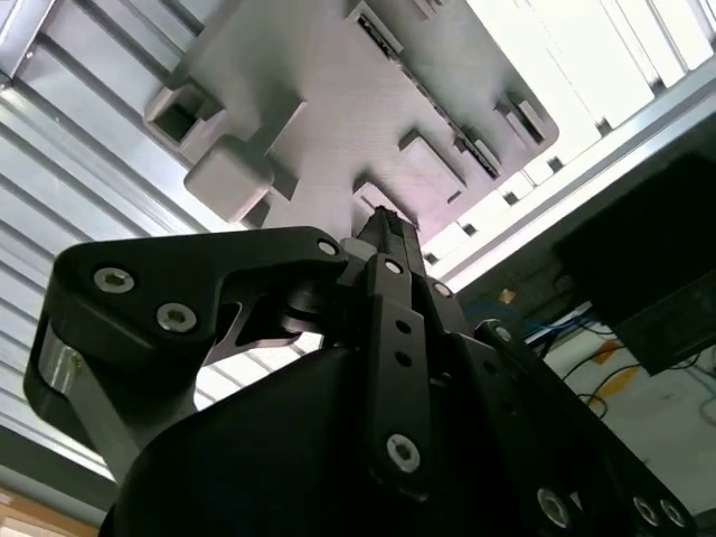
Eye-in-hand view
Estimate the camera's range to point column 263, row 454. Measure in centimetres. -> 6.4
How much deeper does point column 565, row 231 sit in the image than point column 141, row 207? Measure in centimetres. -> 89.7
Is distance camera to point column 351, row 141 smaller than 20 cm? -> no
Quick one: depth of point column 620, row 236? Measure in centimetres. -> 114.5
